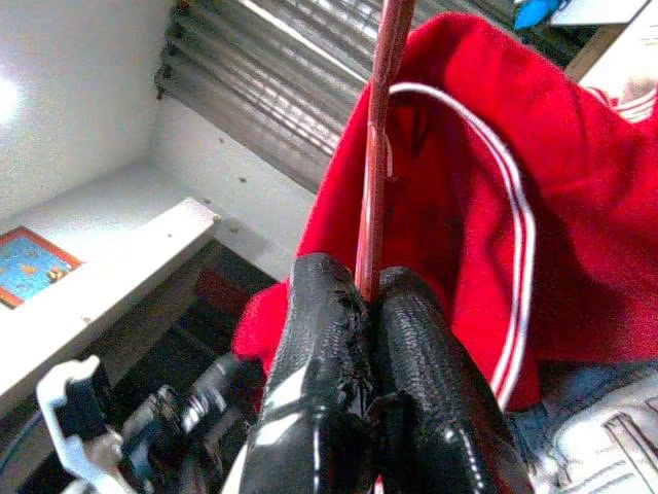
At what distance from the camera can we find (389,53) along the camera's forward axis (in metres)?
0.080

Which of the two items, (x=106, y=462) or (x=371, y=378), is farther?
(x=106, y=462)

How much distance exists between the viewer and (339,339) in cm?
6.2

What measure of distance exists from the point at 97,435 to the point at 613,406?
278 mm

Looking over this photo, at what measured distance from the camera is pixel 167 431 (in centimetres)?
26.0

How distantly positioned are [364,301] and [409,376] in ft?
0.058

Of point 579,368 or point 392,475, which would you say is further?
point 579,368

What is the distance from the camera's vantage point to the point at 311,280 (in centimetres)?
7.9

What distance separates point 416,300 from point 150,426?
0.801 feet

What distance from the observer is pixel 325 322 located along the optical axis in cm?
6.5

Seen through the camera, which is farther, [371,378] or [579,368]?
[579,368]

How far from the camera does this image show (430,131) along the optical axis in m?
0.186

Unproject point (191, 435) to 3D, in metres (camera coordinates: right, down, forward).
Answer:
(-0.089, 0.124, 0.268)

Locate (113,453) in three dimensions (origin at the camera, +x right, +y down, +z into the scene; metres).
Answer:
(-0.131, 0.128, 0.252)

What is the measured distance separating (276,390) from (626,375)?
0.200 m

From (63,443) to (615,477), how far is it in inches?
11.05

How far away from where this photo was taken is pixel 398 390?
61 millimetres

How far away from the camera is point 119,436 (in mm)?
257

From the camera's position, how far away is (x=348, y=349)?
6.1cm

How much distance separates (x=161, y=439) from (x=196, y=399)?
3.0cm

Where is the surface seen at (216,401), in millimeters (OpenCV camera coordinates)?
(-74, 104, 272)
